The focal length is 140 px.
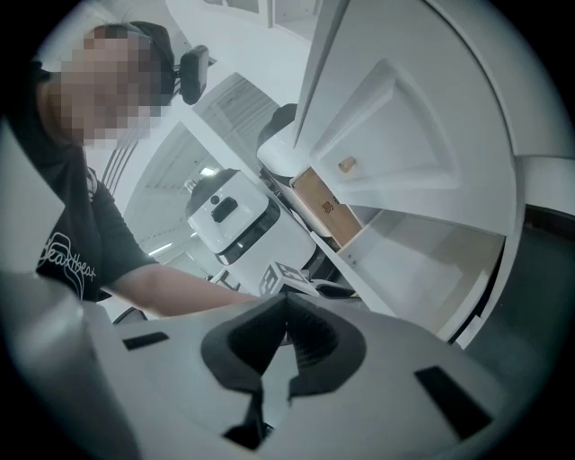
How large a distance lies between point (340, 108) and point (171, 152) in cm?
283.4

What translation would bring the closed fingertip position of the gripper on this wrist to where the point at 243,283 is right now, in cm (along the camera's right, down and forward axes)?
(-25.8, 29.5, 68.3)

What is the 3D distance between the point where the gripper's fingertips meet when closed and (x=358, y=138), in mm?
200

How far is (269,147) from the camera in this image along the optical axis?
0.735 m

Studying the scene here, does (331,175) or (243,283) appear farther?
(243,283)

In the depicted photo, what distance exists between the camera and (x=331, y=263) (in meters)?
0.852

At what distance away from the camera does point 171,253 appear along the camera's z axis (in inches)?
196.49

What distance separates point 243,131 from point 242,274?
3.389 metres

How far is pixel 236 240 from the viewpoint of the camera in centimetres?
76.2

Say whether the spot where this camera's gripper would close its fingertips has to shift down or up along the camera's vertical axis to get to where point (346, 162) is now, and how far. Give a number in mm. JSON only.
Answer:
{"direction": "up", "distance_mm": 153}

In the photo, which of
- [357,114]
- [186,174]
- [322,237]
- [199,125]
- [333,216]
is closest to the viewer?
[357,114]

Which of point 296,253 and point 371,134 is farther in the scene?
point 296,253

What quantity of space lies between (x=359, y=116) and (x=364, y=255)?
0.390 meters

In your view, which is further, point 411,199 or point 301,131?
point 301,131

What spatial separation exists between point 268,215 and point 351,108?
72.1 cm

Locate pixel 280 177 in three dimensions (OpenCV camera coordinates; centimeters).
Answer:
(-3.7, -32.0, 83.5)

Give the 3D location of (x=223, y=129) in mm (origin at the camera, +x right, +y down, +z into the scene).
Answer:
(-1263, -1955, 2223)

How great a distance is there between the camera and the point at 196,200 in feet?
2.356

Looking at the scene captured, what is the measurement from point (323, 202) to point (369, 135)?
0.370m

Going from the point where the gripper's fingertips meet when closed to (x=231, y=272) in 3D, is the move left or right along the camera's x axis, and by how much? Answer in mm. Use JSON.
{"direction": "left", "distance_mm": 340}

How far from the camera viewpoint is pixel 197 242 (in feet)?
18.758

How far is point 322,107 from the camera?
14.7 cm

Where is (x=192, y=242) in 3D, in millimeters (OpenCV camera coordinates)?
(-4464, 690, 5701)

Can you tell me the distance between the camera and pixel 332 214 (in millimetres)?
507

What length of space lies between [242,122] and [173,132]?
1677mm

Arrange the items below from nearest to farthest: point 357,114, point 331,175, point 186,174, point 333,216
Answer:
point 357,114 → point 331,175 → point 333,216 → point 186,174

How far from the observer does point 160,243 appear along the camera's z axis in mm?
3476
